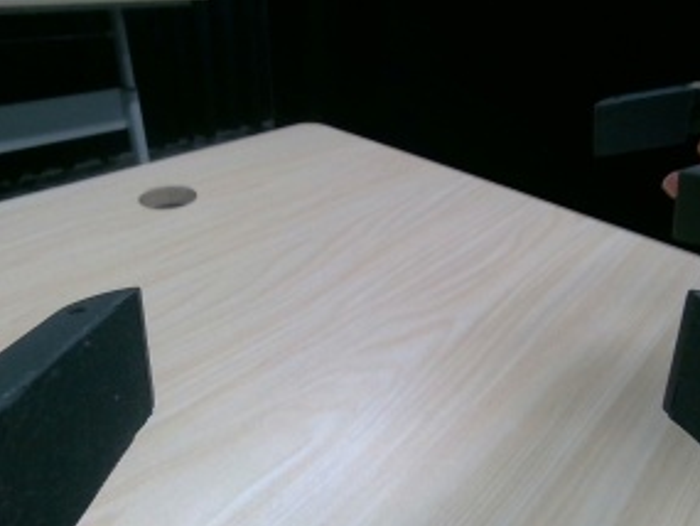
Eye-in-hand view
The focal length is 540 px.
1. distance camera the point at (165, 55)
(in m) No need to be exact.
Estimated at 2.3 meters.
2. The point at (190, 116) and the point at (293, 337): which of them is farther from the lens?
The point at (190, 116).
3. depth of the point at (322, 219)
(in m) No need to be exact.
About 0.5 meters.
